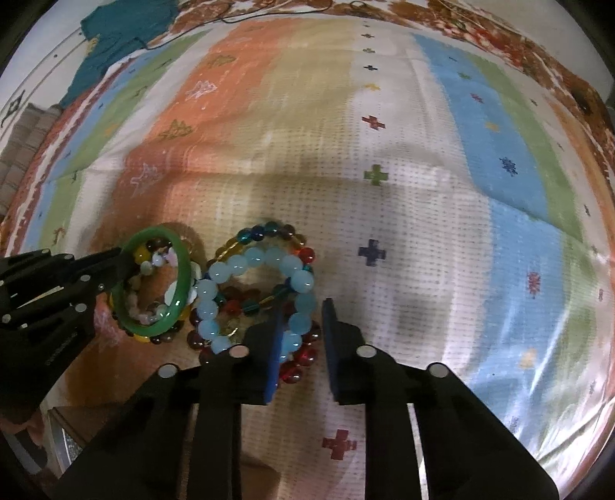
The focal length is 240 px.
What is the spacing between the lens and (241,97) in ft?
0.629

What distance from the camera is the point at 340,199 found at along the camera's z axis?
5.72 inches

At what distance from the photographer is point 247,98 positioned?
7.48 inches

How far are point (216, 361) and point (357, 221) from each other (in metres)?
0.108

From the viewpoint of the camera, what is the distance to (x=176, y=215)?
0.498 feet

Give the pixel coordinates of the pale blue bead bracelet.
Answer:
[245,265]

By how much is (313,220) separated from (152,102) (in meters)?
0.273

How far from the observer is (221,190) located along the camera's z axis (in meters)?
0.154

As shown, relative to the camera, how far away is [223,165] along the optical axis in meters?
0.163

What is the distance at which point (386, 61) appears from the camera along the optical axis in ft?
0.680

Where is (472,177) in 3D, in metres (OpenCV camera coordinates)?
(0.131, -0.059, 0.148)

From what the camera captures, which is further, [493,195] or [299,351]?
[493,195]

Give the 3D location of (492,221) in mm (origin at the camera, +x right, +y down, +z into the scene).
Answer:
(132, -21, 129)

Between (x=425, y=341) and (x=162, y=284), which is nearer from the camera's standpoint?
(x=425, y=341)

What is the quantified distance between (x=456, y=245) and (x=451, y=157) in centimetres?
7.8

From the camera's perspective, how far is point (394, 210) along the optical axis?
0.459 ft

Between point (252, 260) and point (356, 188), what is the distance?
0.262ft
